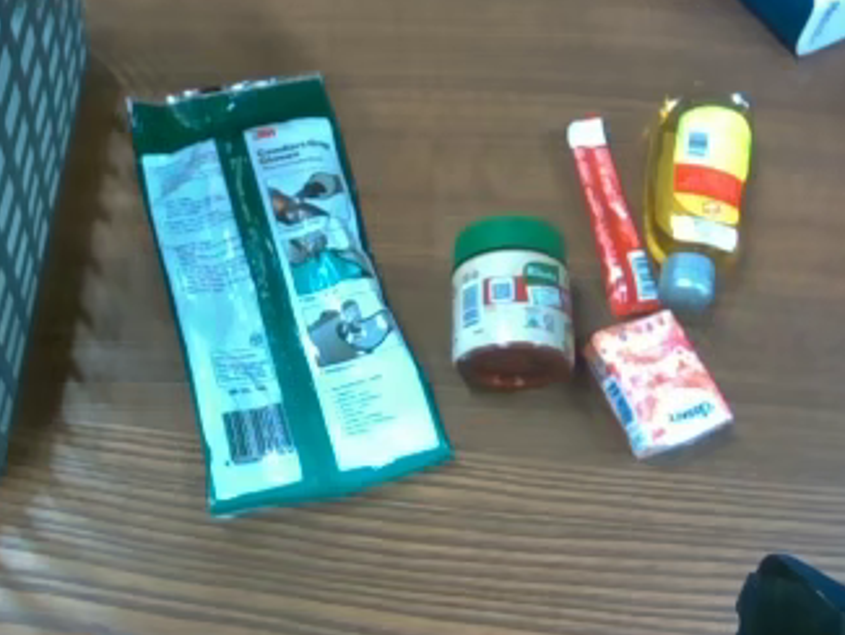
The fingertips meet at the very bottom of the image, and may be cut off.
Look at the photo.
Input: How far is the teal packet at [308, 383] from me, looking through this camera? [cm] Number only.
Output: 48.8
Input: How far across, left or right, is the barcode at [256, 428] from the jaws? [cm]
Output: left 2.6
Input: What left-right shift would put the TCP in line with the teal packet at [308, 383]? [cm]
Output: right 0.4
Input: How far forward until the jaws are level with the barcode at [256, 428]? [cm] Number only.
Output: 32.6
